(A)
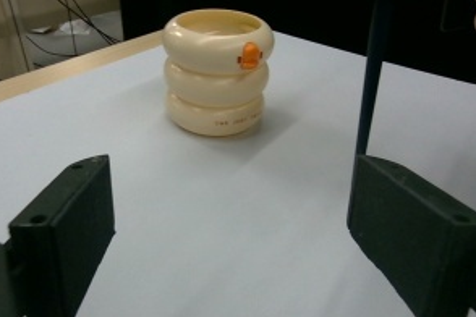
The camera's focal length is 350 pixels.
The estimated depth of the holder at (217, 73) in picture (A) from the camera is 304 mm.
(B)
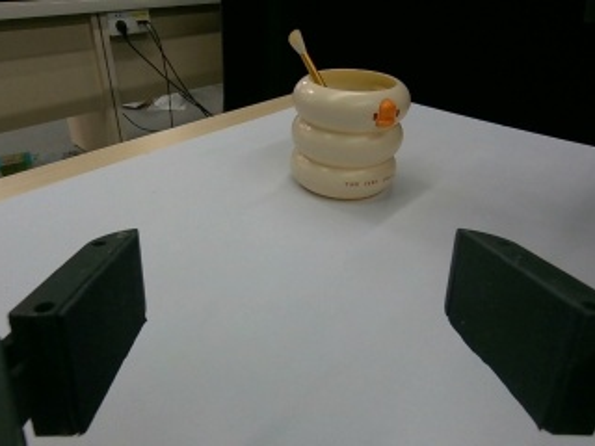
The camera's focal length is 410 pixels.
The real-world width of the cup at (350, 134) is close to 97 mm.
